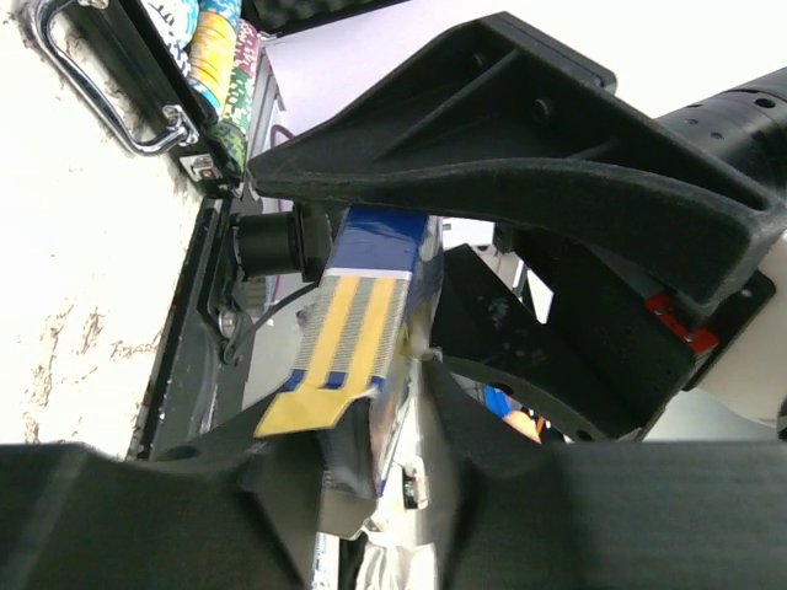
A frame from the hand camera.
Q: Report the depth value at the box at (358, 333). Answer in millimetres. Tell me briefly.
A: Approximately 104 mm.
